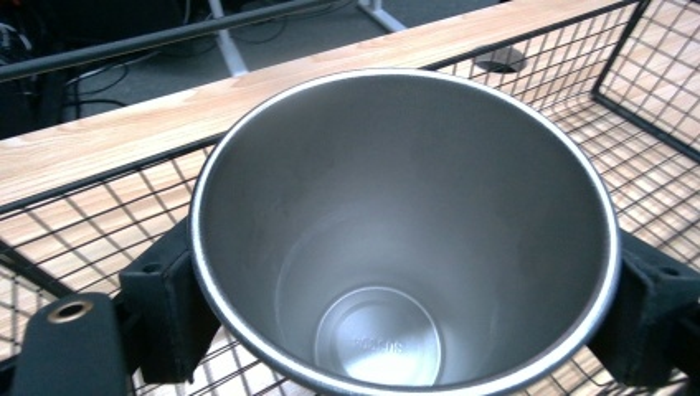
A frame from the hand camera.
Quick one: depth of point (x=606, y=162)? 23.2 centimeters
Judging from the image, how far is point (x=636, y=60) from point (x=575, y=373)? 29.3 centimeters
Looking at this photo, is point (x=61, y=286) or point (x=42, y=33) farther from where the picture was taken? point (x=42, y=33)
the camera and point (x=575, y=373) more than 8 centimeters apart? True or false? true
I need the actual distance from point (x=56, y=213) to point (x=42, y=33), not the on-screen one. 157.6 centimeters
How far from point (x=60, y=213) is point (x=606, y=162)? 34.6 centimeters
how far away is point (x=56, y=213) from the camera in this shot 21.7 centimeters
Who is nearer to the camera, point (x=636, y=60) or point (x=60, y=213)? point (x=60, y=213)
